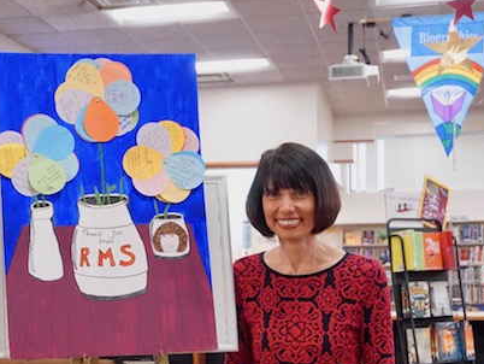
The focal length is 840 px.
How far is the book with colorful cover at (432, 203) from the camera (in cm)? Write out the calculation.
Endpoints: (434, 179), (428, 220)
Real span ~ 25.8 cm
Span in the image = sqrt((434 - 428)**2 + (220 - 179)**2) = 41 px
Depth = focal length * real span / span in the image = 840 * 25.8 / 41 = 528.6 cm
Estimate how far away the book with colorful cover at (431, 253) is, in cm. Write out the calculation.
Endpoints: (432, 232), (434, 270)
Real span ~ 21.1 cm
Span in the image = sqrt((434 - 432)**2 + (270 - 232)**2) = 38 px
Depth = focal length * real span / span in the image = 840 * 21.1 / 38 = 466.4 cm
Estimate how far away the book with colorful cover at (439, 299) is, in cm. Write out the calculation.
Endpoints: (437, 281), (442, 316)
Real span ~ 19.9 cm
Span in the image = sqrt((442 - 437)**2 + (316 - 281)**2) = 35 px
Depth = focal length * real span / span in the image = 840 * 19.9 / 35 = 477.6 cm
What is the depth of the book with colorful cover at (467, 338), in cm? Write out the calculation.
Endpoints: (466, 320), (471, 360)
Real span ~ 23.2 cm
Span in the image = sqrt((471 - 466)**2 + (360 - 320)**2) = 40 px
Depth = focal length * real span / span in the image = 840 * 23.2 / 40 = 487.2 cm
